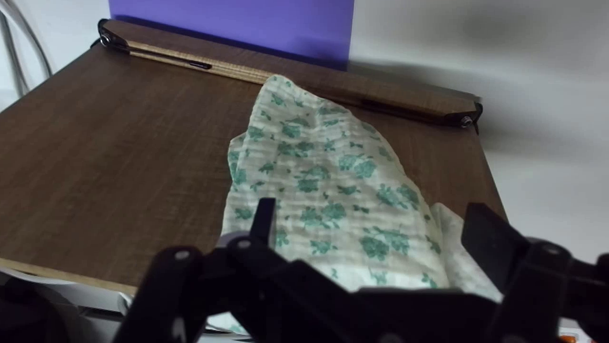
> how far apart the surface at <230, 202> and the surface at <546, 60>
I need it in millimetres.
359 mm
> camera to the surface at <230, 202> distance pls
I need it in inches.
8.6 in
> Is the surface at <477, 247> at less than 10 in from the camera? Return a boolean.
True
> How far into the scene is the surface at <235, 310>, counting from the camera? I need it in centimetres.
11.6 cm
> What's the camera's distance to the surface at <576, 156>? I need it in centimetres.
40.4 cm
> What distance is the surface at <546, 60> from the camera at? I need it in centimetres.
36.5 cm
